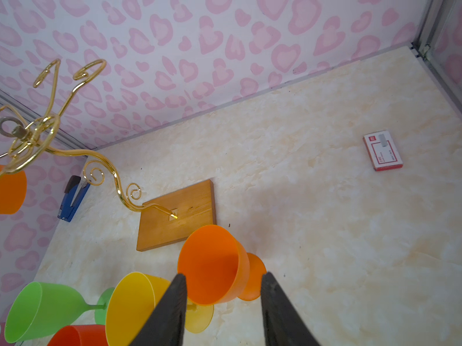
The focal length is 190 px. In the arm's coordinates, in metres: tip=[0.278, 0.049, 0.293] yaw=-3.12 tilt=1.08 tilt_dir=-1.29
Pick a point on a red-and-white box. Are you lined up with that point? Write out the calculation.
Red-and-white box: pixel (383, 150)
Spot straight below the gripper: (296, 299)
Gap right in the image ≈ 0.193 m
Gap up in the image ≈ 0.218 m
Image right, in the arm's axes = (cos(yaw), sin(yaw)) = (cos(-3.12), sin(-3.12)) = (-1.000, -0.022)
Image up, in the arm's axes = (-sin(yaw), cos(yaw)) = (0.022, -1.000)
Move = gap right × image right + gap up × image up = 0.193 × (-1.000, -0.022) + 0.218 × (0.022, -1.000) = (-0.188, -0.222) m
Target = tip + move = (0.278, 0.049) + (-0.188, -0.222) = (0.090, -0.173) m
Length of the move = √((-0.188)² + (-0.222)²) = 0.291 m
Lined up (within 0.02 m)? 0.291 ≥ 0.02, so no
